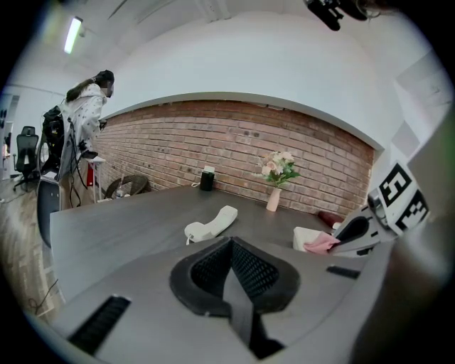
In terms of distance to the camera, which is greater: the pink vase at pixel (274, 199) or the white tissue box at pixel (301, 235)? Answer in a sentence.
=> The pink vase is the more distant one.
